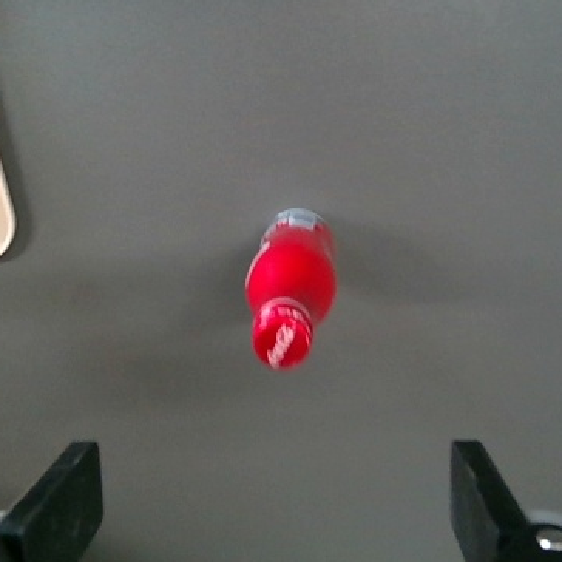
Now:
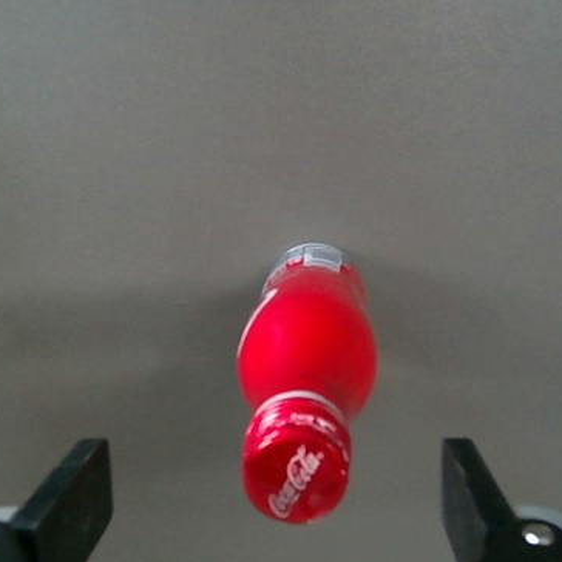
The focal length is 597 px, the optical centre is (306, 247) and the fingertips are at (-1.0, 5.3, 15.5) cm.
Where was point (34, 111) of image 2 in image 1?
[87, 119]
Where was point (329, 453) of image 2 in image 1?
[300, 331]
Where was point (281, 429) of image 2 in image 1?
[272, 323]
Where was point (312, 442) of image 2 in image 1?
[289, 321]
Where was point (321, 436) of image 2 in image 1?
[296, 320]
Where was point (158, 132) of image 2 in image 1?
[179, 131]
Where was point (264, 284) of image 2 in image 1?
[261, 240]
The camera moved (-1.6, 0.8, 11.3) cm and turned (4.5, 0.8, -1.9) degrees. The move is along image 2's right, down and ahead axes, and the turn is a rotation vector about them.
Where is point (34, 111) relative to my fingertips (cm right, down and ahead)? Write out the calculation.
Match in image 1: (87, 119)
Lens distortion: small
With the camera's turn undone = (87, 119) rotated by (-4.5, -0.8, 1.9) degrees = (84, 160)
Parallax in x = 84 - 34 = 50 px
Pixels from centre = 84 - 306 = -222 px
Depth = (focal length * move right - pixels from centre * move ahead) / parallax = (597 * (-1.6) - (-222) * 11.3) / 50 = (-955.2 - (-2508.6)) / 50 = 1553.4 / 50 = 31.1 cm
Right of the camera = (x - centre x) * depth / focal length = (34 - 306) * 31.1 / 597 = -14.2 cm
Down from the camera = (y - centre y) * depth / focal length = (111 - 247) * 31.1 / 597 = -7.1 cm
Offset = (right, down, depth) - fingertips = (-14.2, -7.1, 31.1) - (-1.0, 5.3, 15.5) = (-13.2, -12.4, 15.6) cm
Is that point where the fingertips would close? no
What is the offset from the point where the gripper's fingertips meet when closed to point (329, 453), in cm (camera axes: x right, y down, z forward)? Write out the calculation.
Match in image 1: (300, 331)
Lens distortion: small
With the camera's turn undone = (300, 331) rotated by (-4.5, -0.8, 1.9) degrees = (288, 379)
Parallax in y = 379 - 453 = -74 px
Pixels from centre = 379 - 247 = 132 px
Depth = (focal length * move down - pixels from centre * move ahead) / parallax = (597 * 0.8 - 132 * 11.3) / (-74) = (477.6 - 1491.6) / (-74) = -1014 / (-74) = 13.7 cm
Right of the camera = (x - centre x) * depth / focal length = (329 - 306) * 13.7 / 597 = 0.5 cm
Down from the camera = (y - centre y) * depth / focal length = (453 - 247) * 13.7 / 597 = 4.7 cm
Offset = (right, down, depth) - fingertips = (0.5, 4.7, 13.7) - (-1.0, 5.3, 15.5) = (1.5, -0.6, -1.8) cm
Is that point where the fingertips would close? yes
